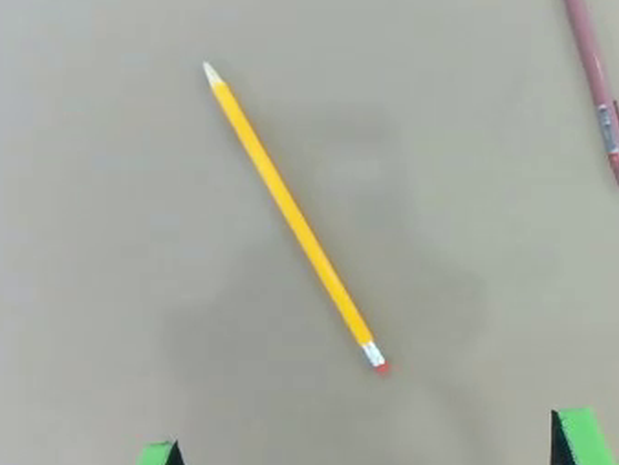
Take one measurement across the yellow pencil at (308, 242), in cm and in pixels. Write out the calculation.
Real size ≈ 18.5 cm
Edges: (205, 65), (384, 372)
Apparent size = √((384 - 205)² + (372 - 65)²) = 355 px
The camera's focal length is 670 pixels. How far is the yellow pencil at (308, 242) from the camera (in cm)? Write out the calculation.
Depth = focal length · real size / apparent size = 670 · 18.5 / 355 = 34.9 cm
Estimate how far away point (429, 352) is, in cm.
34.7
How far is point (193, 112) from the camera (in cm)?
33.4
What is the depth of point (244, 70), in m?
0.333
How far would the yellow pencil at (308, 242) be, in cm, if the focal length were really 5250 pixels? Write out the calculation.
Depth = focal length · real size / apparent size = 5250 · 18.5 / 355 = 273.6 cm
